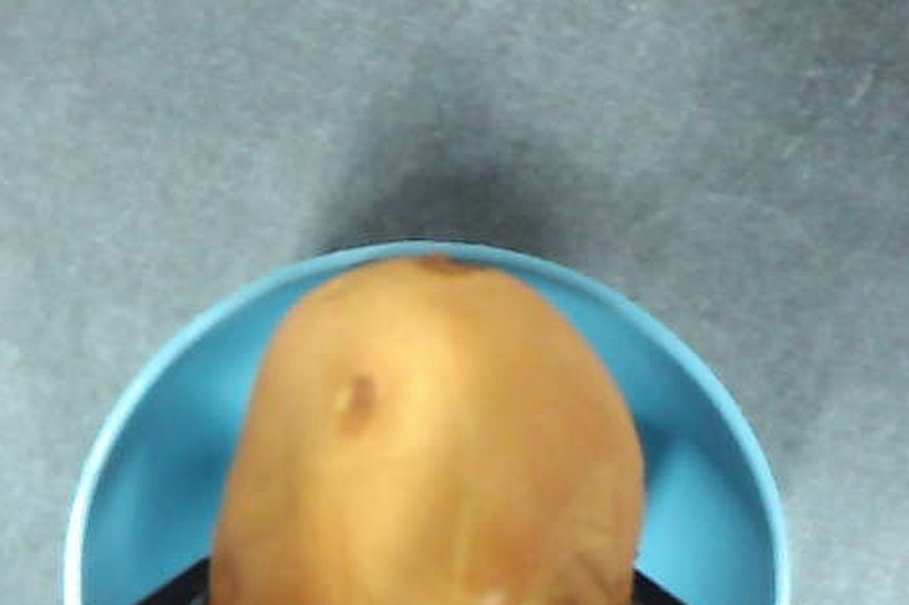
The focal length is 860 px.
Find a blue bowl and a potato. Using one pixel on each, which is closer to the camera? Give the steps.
Blue bowl: pixel (148, 492), depth ≈ 15.5 cm
Potato: pixel (431, 515), depth ≈ 9.1 cm
Compare the depths: 9.1 < 15.5
Closer to the camera: potato
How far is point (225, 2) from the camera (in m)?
0.17
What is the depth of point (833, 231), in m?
0.18
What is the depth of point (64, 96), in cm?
17.7
